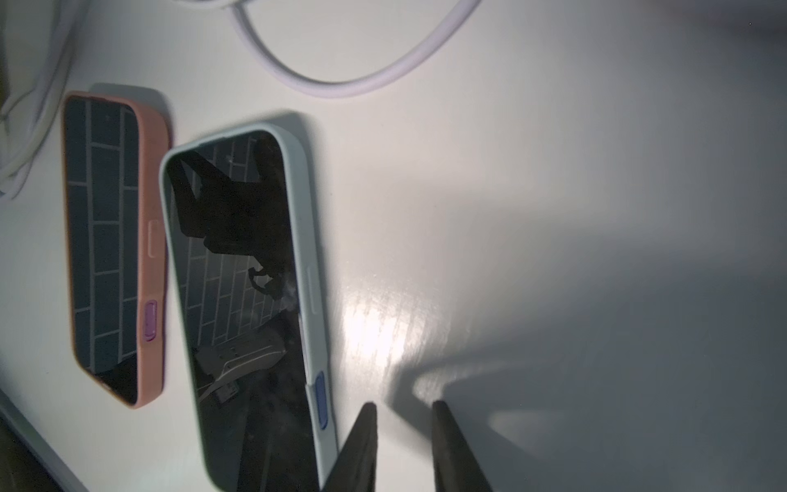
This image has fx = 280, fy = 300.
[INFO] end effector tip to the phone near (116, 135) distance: 17.1 cm.
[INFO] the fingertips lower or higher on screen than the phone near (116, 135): Lower.
